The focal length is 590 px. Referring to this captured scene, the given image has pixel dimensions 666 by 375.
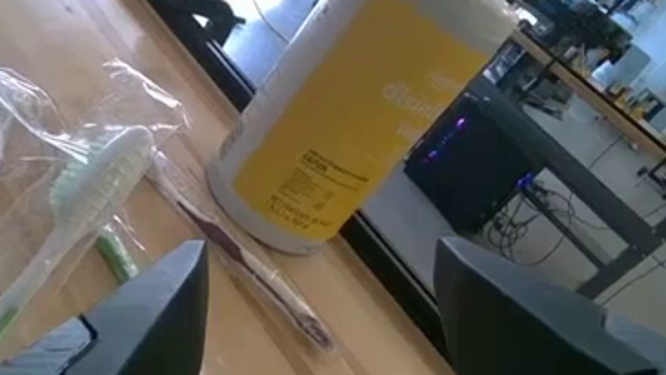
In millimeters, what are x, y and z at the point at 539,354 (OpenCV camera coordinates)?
(25, 20, 76)

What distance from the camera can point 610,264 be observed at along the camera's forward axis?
9.732ft

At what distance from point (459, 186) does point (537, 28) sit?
41.42 inches

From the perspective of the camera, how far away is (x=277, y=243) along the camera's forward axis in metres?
0.408

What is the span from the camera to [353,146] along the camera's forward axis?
1.231 feet

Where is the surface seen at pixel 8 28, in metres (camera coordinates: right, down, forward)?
(-0.239, -0.117, 0.406)

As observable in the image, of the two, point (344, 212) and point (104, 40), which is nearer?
point (344, 212)

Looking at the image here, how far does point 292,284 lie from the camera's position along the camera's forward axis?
1.291 ft

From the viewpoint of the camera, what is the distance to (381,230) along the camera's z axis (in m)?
0.485

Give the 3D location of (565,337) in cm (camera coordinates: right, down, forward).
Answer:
(2.6, 1.7, 7.1)

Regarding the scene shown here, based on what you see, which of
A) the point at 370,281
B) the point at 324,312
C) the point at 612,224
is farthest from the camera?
the point at 612,224

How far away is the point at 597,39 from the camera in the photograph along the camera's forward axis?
323.4 cm

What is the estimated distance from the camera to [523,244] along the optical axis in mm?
3240

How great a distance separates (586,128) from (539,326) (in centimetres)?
346.8

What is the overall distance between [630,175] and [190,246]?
3.396 m

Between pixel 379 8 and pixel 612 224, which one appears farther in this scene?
pixel 612 224

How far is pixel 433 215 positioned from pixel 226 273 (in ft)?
8.672

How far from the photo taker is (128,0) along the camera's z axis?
1.844 feet

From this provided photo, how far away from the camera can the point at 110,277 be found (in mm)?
302

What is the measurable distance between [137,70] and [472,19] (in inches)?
11.00

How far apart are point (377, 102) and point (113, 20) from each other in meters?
0.293

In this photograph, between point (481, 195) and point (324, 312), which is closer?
point (324, 312)

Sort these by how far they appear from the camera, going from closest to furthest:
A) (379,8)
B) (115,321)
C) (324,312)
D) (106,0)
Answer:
1. (115,321)
2. (379,8)
3. (324,312)
4. (106,0)
